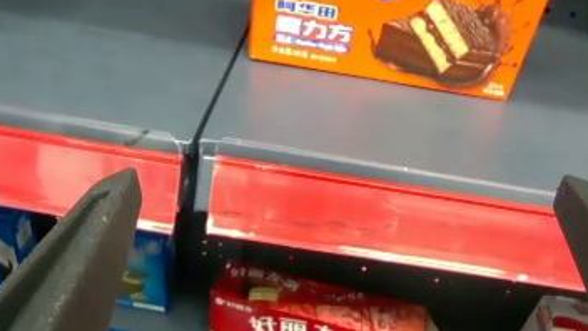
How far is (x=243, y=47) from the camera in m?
0.39

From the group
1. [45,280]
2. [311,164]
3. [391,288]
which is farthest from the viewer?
[391,288]

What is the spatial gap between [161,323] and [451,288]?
1.280 feet

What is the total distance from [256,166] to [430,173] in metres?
0.09

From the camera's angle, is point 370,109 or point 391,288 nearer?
point 370,109

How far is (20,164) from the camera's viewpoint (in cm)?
28.4

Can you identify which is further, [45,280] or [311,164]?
[311,164]

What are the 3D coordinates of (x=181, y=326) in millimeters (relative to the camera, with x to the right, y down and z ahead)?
(-137, 196, 669)

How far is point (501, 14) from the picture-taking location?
0.34 meters

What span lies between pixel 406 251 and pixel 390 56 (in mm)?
138

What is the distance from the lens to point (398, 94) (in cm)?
36.4

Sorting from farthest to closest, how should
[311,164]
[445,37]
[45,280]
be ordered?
[445,37], [311,164], [45,280]

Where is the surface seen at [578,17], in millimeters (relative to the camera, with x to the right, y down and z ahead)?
(273, -141, 529)

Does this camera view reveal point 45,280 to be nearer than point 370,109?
Yes

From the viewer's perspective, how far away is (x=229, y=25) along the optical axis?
42.3 centimetres

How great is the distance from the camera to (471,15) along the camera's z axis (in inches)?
13.61

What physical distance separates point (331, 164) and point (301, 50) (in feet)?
0.36

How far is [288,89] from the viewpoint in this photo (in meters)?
0.35

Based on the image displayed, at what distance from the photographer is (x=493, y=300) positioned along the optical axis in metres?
0.76

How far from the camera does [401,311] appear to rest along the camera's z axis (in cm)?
60.8

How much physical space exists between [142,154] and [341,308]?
0.38m

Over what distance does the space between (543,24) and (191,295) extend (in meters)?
0.51

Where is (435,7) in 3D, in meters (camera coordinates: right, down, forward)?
(0.087, -0.097, 0.345)
